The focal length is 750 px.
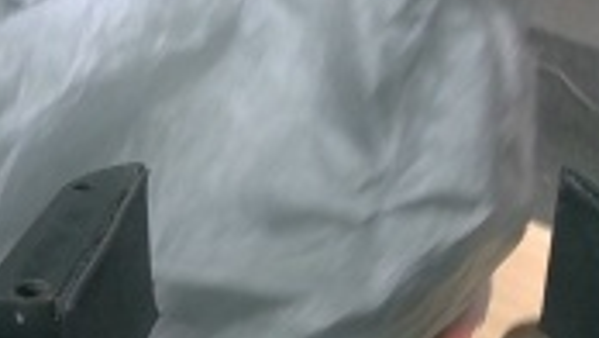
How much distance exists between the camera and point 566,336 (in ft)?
0.32

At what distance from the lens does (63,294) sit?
0.07 m

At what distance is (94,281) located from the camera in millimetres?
77

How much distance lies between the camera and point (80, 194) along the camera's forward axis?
9.3cm

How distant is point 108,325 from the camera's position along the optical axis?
0.265ft

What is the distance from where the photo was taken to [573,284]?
3.78 inches

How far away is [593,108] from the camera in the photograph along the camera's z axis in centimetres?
147.0
